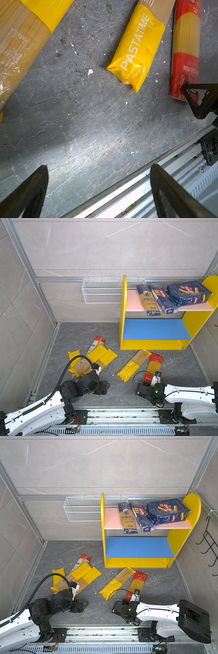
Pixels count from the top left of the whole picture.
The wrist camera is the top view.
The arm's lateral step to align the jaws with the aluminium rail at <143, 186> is 0.087 m right.
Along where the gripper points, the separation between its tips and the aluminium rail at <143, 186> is 0.084 m.
